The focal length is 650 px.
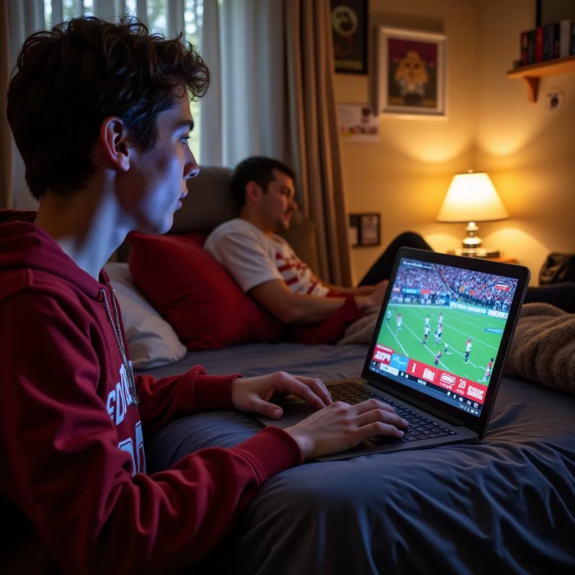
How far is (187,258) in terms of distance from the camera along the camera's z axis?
6.53 ft

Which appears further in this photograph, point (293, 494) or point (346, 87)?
point (346, 87)

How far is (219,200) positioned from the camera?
7.93 feet

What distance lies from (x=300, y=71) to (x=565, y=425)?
2310mm

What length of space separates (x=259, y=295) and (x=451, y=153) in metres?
2.17

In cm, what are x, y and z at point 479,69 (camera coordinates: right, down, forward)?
(112, -126, 379)

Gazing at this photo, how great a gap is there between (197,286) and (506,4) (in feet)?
8.71

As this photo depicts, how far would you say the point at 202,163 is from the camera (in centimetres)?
292

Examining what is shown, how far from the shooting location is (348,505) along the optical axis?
0.75m

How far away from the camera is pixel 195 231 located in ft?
7.70

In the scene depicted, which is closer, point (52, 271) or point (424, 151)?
point (52, 271)

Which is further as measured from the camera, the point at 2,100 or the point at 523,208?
the point at 523,208

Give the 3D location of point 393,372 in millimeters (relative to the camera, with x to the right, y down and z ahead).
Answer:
(202, 162, 1239)

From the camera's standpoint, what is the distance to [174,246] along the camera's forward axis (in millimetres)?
2000

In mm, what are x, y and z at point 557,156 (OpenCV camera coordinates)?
(1377, -668, 3322)

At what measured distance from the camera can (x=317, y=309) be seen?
6.74ft

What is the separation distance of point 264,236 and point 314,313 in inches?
14.6

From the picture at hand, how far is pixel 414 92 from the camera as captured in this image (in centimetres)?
359

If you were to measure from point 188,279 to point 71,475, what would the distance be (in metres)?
1.32

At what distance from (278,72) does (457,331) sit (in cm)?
216

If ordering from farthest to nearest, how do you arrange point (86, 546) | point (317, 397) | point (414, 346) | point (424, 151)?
point (424, 151) > point (414, 346) > point (317, 397) > point (86, 546)

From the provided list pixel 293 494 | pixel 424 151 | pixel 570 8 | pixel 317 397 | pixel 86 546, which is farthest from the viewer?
pixel 424 151

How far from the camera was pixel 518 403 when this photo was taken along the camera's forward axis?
3.85 ft
